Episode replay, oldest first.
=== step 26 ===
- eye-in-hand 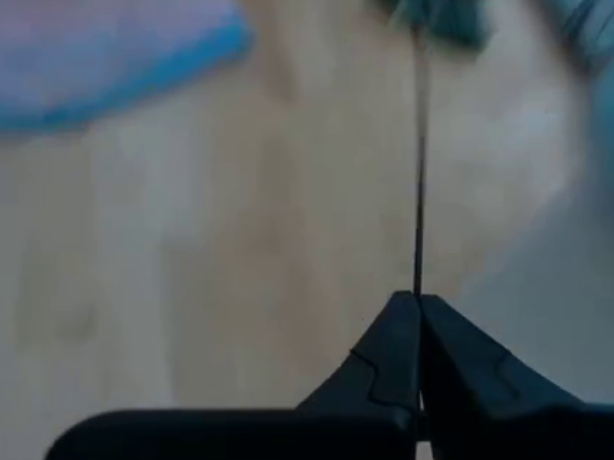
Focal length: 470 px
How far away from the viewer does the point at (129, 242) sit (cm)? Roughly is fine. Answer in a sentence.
That's 37 cm.

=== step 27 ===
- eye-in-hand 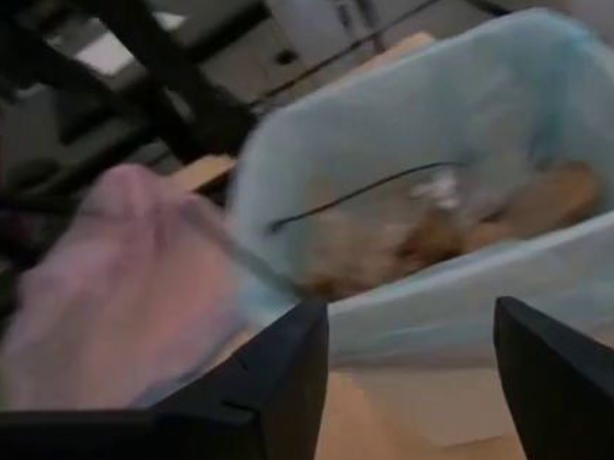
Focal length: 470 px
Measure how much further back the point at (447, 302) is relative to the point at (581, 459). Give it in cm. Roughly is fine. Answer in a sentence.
It's 13 cm deeper.

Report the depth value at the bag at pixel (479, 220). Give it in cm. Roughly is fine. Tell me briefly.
Looks like 32 cm.

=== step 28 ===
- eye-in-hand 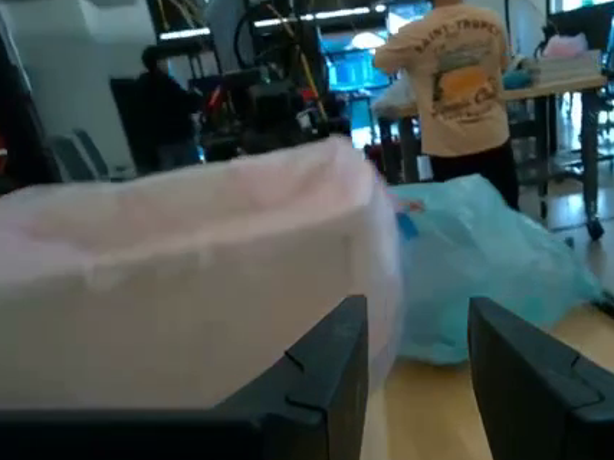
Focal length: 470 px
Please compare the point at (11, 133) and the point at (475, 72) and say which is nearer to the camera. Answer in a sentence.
The point at (11, 133) is in front.

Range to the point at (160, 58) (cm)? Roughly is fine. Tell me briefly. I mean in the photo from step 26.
Estimated at 41 cm.

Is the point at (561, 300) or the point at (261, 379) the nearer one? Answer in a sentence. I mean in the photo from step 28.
The nearer one is the point at (261, 379).

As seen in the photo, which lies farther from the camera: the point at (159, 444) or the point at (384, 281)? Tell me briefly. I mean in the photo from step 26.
The point at (384, 281).

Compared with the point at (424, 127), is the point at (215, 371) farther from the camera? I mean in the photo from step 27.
No.

